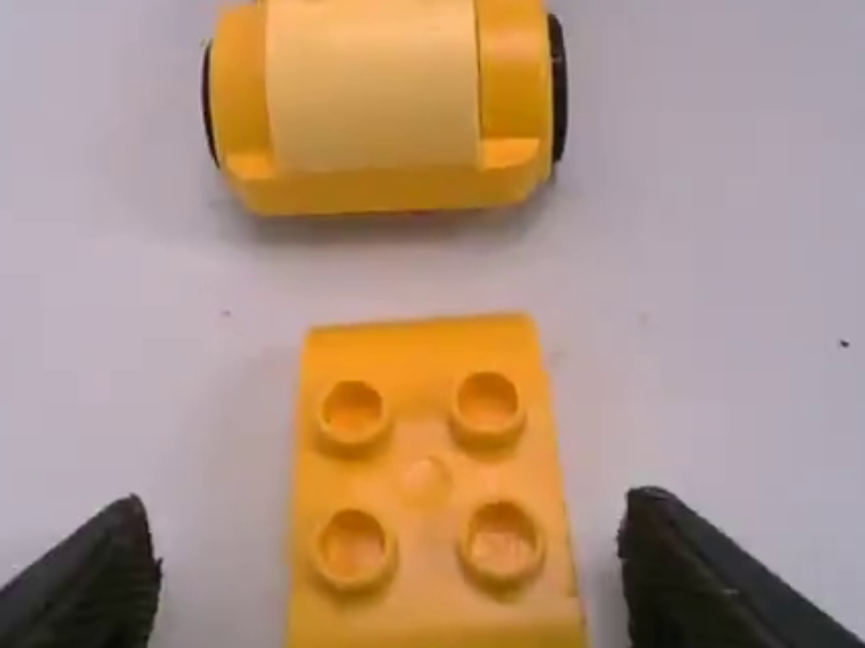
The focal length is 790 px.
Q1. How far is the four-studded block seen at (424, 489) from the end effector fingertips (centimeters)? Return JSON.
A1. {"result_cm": 1.0}

